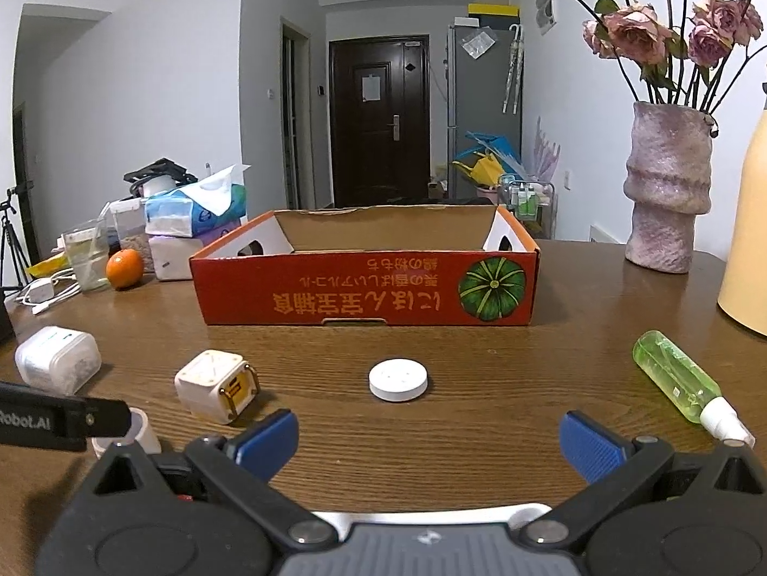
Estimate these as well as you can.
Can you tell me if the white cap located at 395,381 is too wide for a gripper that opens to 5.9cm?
no

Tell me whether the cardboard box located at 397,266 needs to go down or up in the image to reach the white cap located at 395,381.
down

